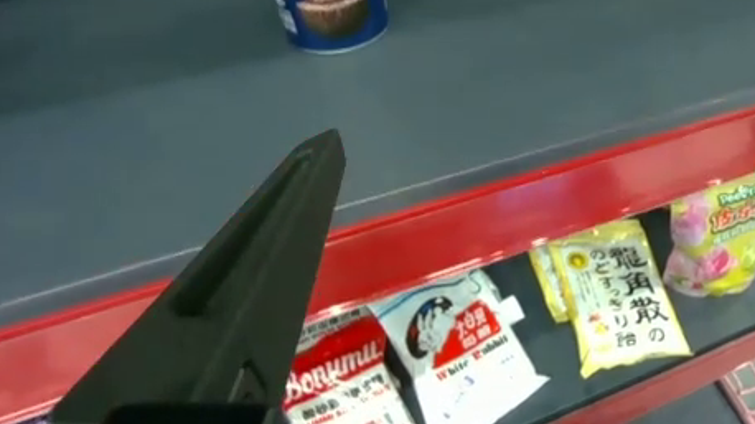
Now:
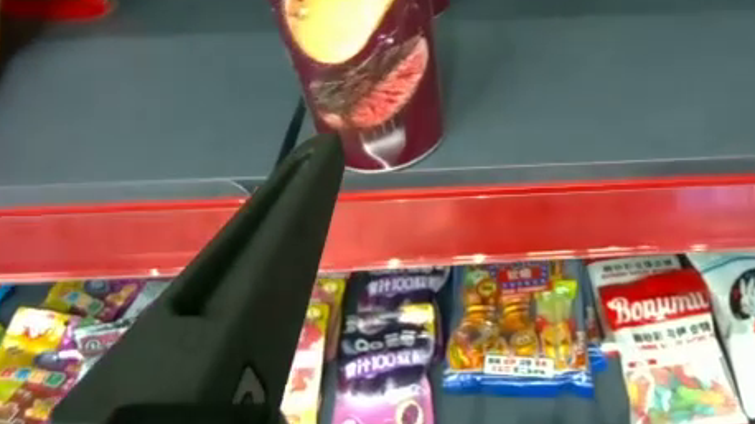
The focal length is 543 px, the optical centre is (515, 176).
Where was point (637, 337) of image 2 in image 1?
[308, 413]
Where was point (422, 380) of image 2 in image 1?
out of view
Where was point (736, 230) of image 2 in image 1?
[16, 391]
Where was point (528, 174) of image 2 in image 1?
out of view
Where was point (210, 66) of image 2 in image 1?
out of view
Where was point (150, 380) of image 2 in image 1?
on the gripper
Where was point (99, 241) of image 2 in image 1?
out of view
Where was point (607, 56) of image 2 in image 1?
out of view
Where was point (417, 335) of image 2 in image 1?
out of view
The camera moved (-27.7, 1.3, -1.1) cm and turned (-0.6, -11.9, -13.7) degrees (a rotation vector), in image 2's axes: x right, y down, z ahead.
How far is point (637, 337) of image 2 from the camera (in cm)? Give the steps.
Match in image 1: (308, 413)
Lens distortion: small
With the camera's turn undone = (308, 413) rotated by (0.6, 11.9, 13.7) degrees = (384, 353)
Parallax in x = 384 − 637 = -253 px
Pixels from centre = 384 − 515 = -131 px
Depth = (focal length × move right − pixels from centre × move ahead) ÷ parallax = (543 × (-27.7) − (-131) × (-1.1)) ÷ (-253) = (-15041.1 − 144.1) ÷ (-253) = -15185.2 ÷ (-253) = 60.0 cm
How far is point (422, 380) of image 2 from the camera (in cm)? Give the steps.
Match in image 1: out of view, so can't triangulate
Estimated depth ≈ 58.4 cm
